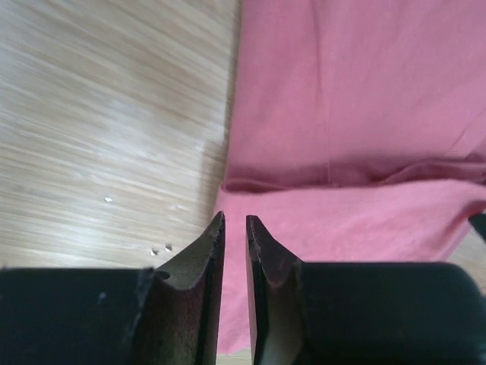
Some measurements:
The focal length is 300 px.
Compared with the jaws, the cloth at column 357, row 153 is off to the right.
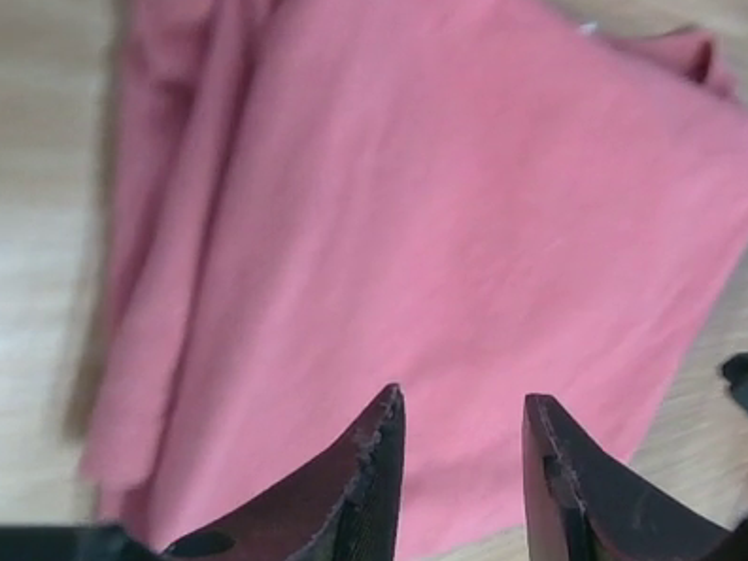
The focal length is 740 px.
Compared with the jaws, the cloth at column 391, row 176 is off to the left.
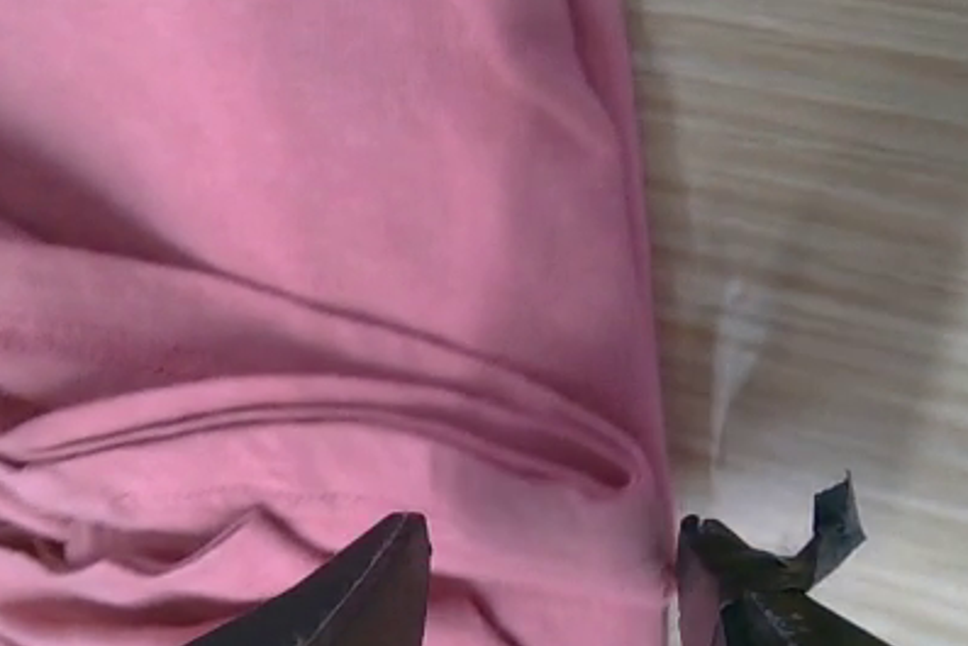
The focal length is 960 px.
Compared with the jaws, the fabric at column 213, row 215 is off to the left.
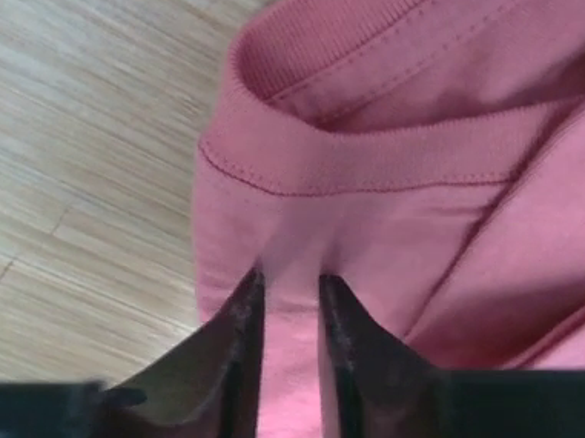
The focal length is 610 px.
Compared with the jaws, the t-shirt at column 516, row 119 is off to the right.
